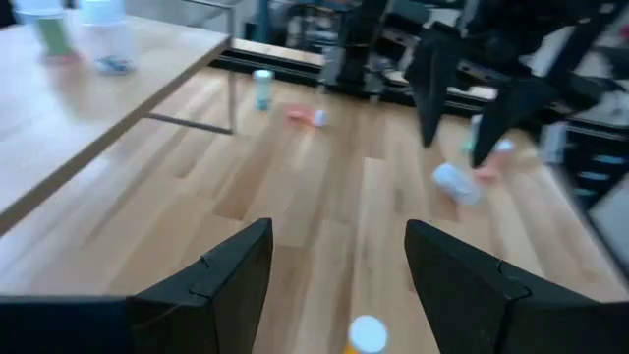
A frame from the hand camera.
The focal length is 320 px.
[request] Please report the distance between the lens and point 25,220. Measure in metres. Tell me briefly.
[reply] Point 25,220 appears at a camera distance of 0.321 m.
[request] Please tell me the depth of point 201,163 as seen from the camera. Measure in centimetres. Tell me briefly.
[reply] In camera coordinates, point 201,163 has a depth of 42.5 cm.
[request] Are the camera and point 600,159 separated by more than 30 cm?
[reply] yes
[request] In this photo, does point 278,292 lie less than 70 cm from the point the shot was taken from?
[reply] yes
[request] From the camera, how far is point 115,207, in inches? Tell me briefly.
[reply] In camera coordinates, point 115,207 has a depth of 13.8 in.
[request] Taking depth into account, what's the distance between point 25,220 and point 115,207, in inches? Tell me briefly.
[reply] Measured point to point, point 25,220 and point 115,207 are 3.2 in apart.
